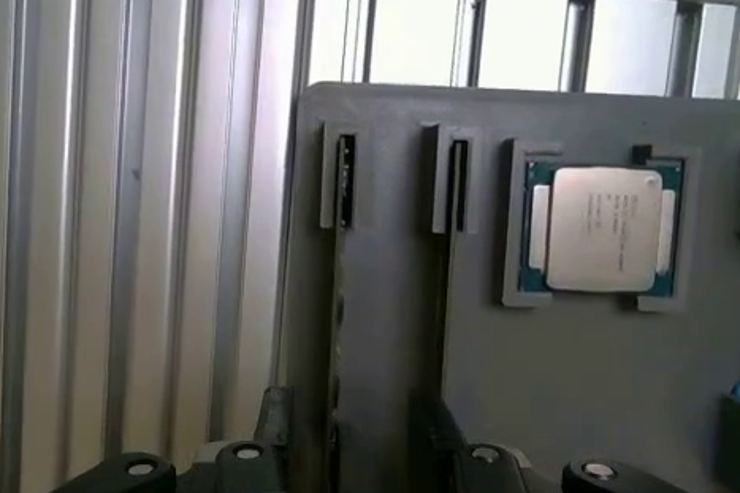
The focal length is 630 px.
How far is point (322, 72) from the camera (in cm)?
22.8
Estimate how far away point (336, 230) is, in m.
0.205
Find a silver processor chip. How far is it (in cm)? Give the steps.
Position in the image: (604, 208)
Endpoints: (600, 290), (608, 169)
Apparent size = √((608 - 600)² + (290 - 169)²) = 121 px
Real size ≈ 4.1 cm
Distance from the camera = focal length × real size / apparent size = 630 × 4.1 / 121 = 21.3 cm
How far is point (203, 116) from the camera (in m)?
0.230
